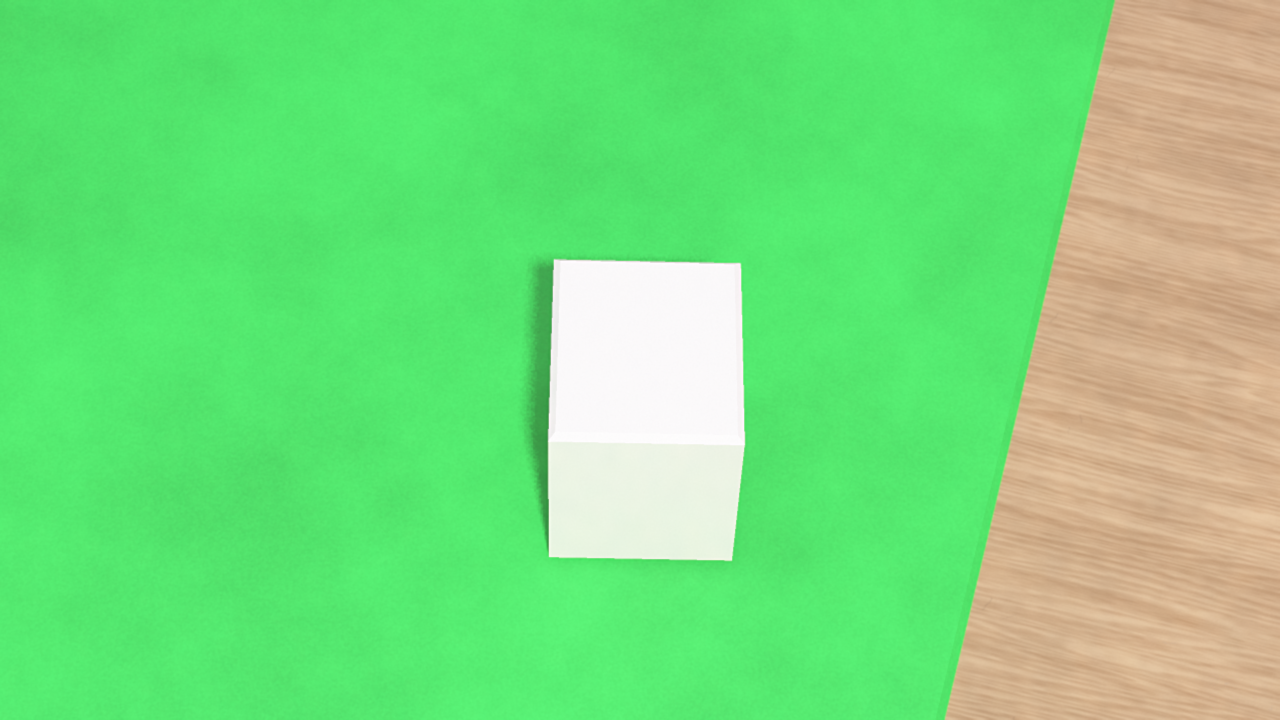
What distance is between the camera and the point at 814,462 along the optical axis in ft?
1.872

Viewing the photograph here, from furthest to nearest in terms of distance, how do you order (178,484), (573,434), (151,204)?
(151,204) → (178,484) → (573,434)

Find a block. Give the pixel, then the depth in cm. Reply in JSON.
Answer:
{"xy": [645, 409], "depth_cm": 51.8}

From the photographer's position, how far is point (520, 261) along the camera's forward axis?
1.972 feet

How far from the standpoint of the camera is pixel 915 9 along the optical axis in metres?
0.651

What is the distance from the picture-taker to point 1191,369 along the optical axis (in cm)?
144.9

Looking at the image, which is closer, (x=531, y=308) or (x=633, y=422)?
(x=633, y=422)

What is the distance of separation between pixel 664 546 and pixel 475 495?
0.150ft

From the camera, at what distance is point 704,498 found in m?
0.533

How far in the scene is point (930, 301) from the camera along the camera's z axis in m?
0.597

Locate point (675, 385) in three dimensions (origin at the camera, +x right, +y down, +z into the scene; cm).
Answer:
(0.7, 0.5, 52.2)

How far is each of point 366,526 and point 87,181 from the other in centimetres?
12.1

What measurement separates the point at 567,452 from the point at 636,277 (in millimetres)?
44

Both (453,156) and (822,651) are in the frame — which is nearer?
(822,651)

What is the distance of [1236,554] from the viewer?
138.0 centimetres

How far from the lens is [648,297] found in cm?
53.4

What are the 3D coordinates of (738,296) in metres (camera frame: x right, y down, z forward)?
(0.021, -0.013, 0.536)
